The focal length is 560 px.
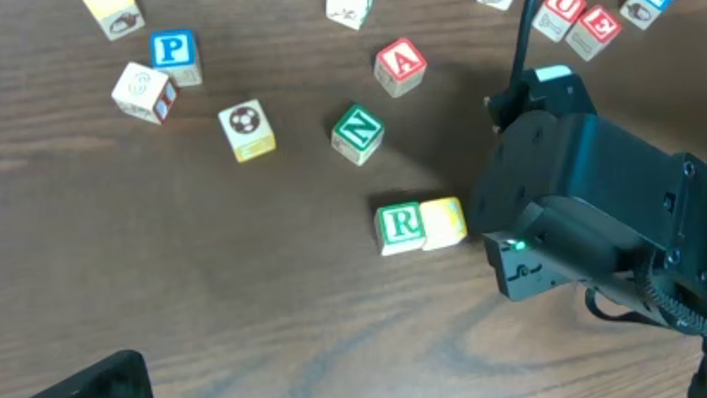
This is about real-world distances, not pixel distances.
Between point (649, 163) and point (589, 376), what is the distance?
10.09 inches

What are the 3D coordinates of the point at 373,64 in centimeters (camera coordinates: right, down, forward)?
(1.8, -11.2, 46.1)

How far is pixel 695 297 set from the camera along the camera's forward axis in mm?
208

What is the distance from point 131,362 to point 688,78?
536 millimetres

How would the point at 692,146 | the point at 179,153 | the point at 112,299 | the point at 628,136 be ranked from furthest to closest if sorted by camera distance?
the point at 692,146 > the point at 179,153 > the point at 112,299 > the point at 628,136

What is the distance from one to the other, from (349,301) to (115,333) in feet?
0.512

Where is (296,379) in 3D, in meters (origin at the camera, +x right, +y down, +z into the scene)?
(-0.038, 0.124, 0.390)

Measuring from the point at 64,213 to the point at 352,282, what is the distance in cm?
20.6

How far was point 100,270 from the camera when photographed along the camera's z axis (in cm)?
40.1

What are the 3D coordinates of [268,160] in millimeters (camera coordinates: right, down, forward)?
(-63, -29, 432)

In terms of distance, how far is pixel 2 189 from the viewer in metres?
0.412

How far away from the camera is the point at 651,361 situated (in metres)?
0.407

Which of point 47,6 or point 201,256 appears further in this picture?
point 47,6

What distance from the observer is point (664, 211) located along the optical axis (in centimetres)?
19.9

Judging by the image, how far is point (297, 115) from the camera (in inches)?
17.46

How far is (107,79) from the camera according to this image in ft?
1.443

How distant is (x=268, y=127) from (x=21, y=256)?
0.608 ft

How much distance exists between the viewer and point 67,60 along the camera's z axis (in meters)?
0.442

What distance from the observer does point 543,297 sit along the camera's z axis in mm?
416

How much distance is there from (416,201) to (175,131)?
7.41 inches

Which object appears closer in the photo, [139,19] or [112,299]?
[112,299]

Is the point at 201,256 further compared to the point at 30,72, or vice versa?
the point at 30,72

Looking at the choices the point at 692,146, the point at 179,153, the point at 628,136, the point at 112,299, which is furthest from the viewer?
the point at 692,146
